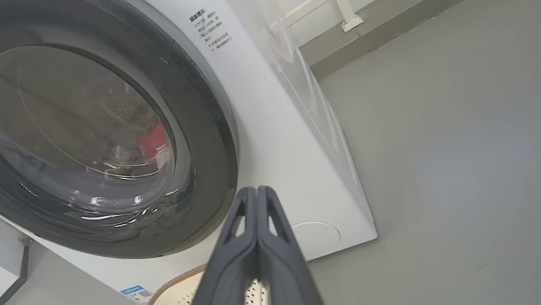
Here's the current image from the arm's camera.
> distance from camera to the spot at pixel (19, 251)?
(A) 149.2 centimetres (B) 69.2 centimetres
(A) 149.2 centimetres
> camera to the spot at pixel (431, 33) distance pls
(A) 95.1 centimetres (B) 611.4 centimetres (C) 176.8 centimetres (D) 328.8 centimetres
(A) 95.1 centimetres
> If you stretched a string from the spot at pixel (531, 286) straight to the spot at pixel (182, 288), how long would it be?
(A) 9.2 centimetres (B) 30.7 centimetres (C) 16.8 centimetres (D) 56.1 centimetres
(D) 56.1 centimetres
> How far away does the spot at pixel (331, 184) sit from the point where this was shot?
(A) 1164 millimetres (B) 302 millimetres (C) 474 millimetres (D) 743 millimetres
(C) 474 millimetres
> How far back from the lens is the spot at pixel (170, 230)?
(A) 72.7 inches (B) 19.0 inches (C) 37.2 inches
(B) 19.0 inches
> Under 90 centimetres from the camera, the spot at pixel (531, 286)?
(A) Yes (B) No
(A) Yes
